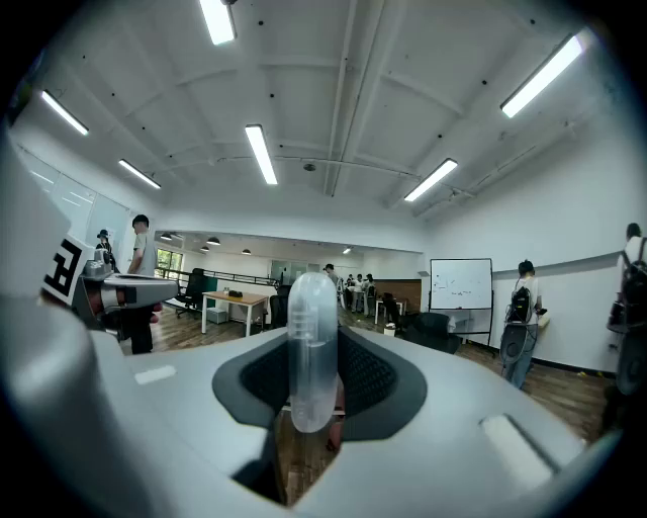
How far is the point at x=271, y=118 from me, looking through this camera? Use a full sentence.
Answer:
From the lens, the point at x=271, y=118 is about 1839 mm away.
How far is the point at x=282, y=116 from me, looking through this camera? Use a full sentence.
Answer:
From the lens, the point at x=282, y=116 is about 1811 mm away.
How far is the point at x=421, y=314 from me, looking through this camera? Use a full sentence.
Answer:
From the lens, the point at x=421, y=314 is about 1131 mm away.
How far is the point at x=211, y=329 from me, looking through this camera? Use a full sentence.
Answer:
From the lens, the point at x=211, y=329 is about 2394 mm away.
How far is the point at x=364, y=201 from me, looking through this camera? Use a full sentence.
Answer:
From the lens, the point at x=364, y=201 is about 3782 mm away.
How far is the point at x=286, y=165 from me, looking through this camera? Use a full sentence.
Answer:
From the lens, the point at x=286, y=165 is about 2927 mm away.
